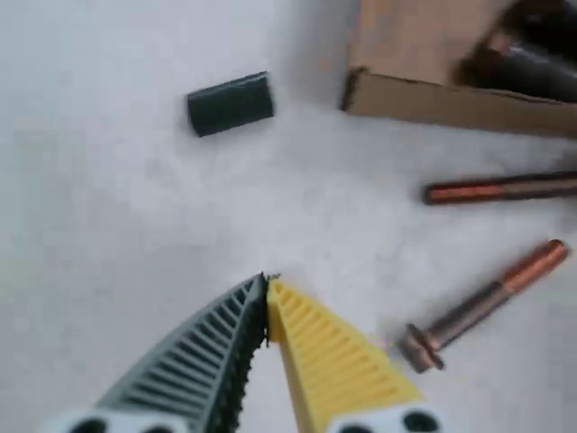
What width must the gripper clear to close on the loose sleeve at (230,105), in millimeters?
17mm
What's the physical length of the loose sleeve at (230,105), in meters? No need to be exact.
0.03m
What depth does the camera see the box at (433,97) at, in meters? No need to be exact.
0.14m
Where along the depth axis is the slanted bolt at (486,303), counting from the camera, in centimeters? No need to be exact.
15cm
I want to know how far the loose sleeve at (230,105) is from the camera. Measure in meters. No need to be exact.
0.16m
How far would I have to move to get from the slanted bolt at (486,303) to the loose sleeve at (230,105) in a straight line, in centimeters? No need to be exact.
12cm
